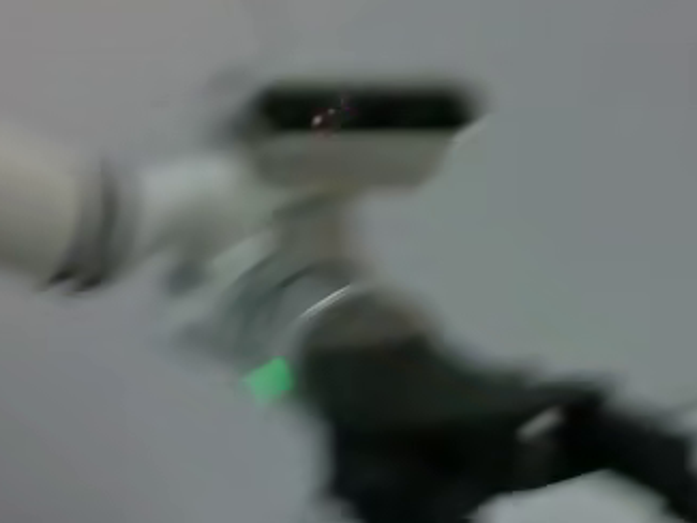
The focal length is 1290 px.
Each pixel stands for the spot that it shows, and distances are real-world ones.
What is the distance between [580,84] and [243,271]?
0.433 meters

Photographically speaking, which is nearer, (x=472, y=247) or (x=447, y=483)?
(x=447, y=483)

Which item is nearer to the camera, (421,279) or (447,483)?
(447,483)

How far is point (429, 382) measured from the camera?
1.518 feet

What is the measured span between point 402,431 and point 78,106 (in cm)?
46.6

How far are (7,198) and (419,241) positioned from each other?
412 mm

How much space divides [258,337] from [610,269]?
17.44 inches

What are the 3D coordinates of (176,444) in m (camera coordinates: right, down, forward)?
(-0.114, 0.122, 0.869)

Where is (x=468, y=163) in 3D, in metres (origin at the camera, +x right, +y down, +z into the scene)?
(0.082, -0.067, 0.887)

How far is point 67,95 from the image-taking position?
0.846 meters

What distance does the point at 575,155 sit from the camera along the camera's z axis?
2.946 ft

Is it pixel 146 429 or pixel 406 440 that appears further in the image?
pixel 146 429

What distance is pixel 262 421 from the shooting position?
877 millimetres

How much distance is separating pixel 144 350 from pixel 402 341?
1.348 ft

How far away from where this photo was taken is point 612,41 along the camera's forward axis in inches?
35.31

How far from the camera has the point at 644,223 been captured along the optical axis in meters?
0.908

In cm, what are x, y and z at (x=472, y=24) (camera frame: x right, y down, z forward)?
(8.4, -15.9, 88.2)

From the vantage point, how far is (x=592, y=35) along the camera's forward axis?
35.23 inches

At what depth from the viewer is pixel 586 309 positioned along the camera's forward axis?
905mm

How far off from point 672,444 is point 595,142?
48.4 cm

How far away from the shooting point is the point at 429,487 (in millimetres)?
449
